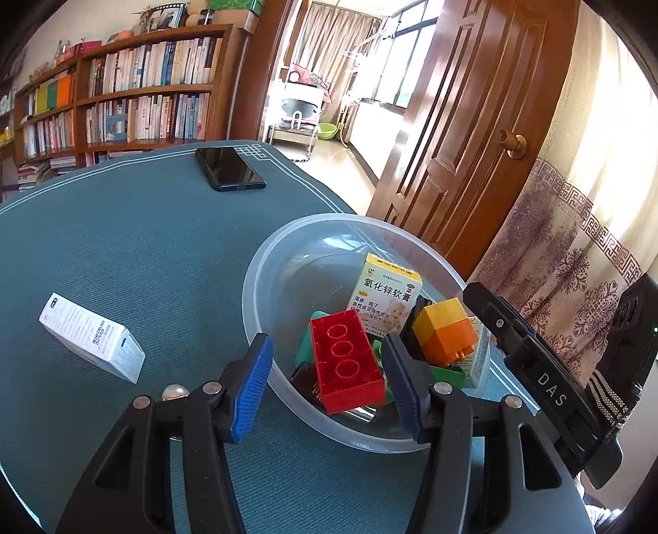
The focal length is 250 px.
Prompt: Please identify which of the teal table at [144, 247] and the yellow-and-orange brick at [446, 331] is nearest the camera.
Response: yellow-and-orange brick

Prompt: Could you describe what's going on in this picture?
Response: Robot grippers are positioned over a table with a dark teal covering, where a clear plastic bowl holds toy bricks, a small box and other items. A phone and a white box also lie on the table. Behind it are full bookshelves, a wooden door and a bright room beyond.

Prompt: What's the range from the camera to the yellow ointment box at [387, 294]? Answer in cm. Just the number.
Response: 17.5

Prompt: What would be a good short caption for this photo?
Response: Robot grippers by a bowl of toy bricks

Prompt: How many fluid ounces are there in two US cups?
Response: Two US cups hold 16 US fluid ounces.

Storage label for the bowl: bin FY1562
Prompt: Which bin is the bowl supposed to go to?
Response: The bowl should go to bin FY1562.

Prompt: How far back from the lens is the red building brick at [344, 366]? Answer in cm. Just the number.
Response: 11.7

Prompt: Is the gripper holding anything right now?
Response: No, nothing appears to be held between the gripper's jaws.

